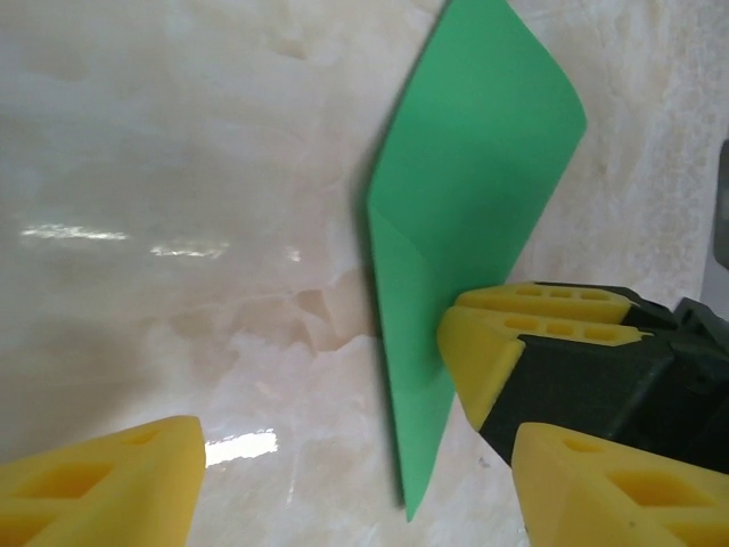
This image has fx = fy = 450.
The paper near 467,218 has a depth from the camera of 17.9 cm.
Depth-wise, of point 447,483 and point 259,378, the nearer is point 259,378.
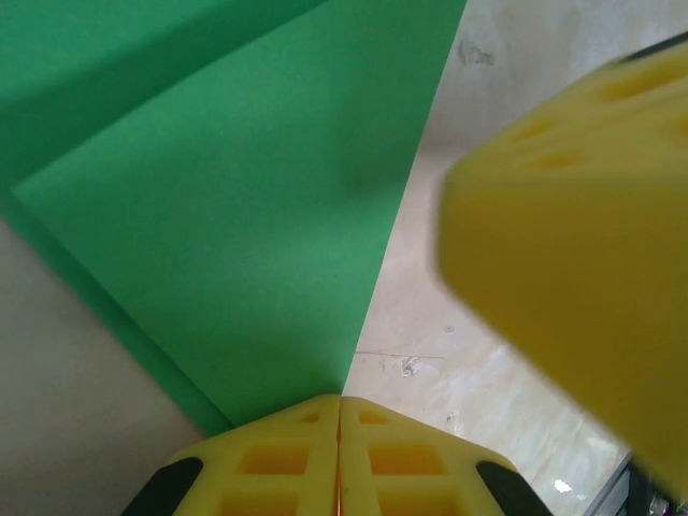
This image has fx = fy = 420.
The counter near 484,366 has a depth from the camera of 13.0 cm.
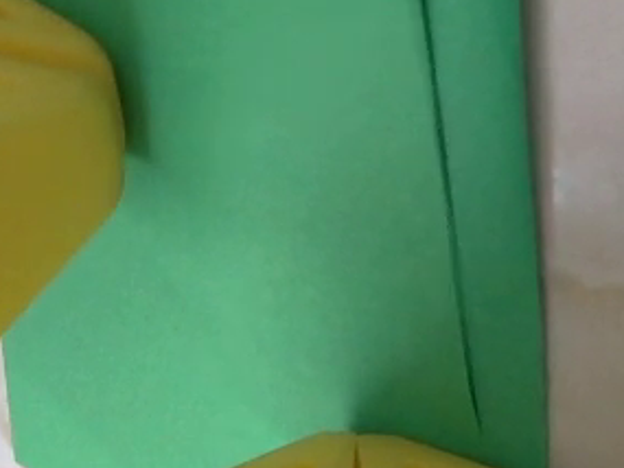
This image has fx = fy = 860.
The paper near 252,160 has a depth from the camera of 8.8 cm.
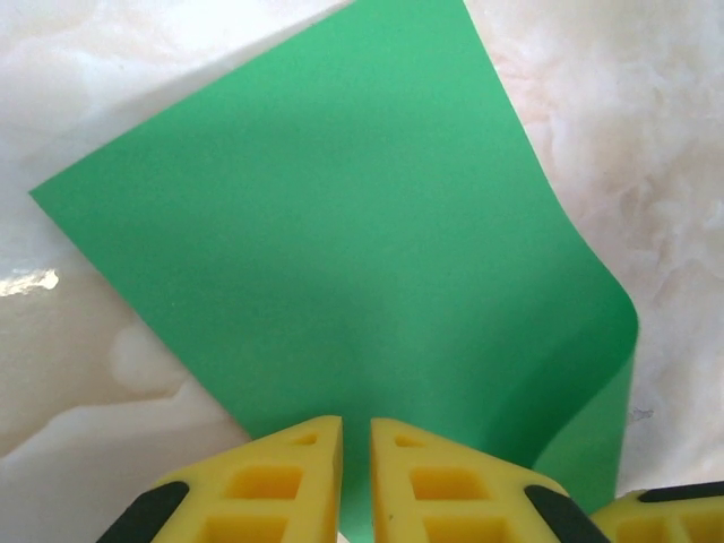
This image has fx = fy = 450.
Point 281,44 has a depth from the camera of 8.4 cm.
